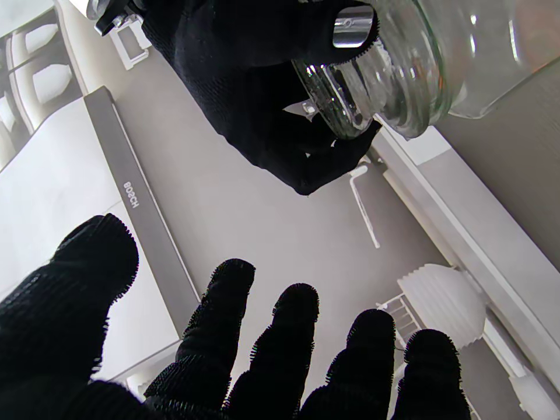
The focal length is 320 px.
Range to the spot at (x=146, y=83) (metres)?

0.597 metres

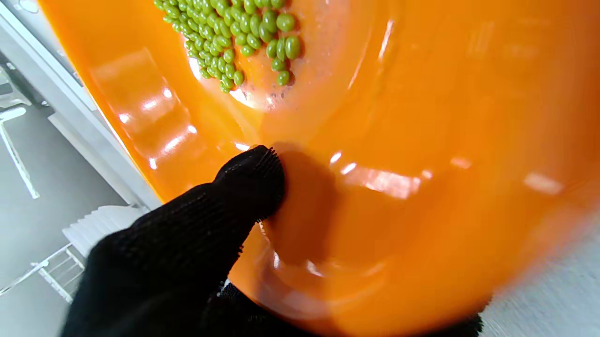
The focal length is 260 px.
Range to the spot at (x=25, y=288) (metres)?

0.265 metres

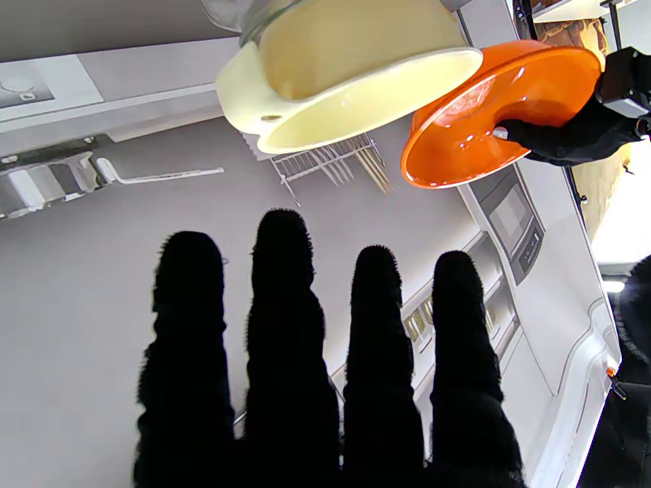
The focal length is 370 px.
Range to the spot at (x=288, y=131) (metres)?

0.203 metres

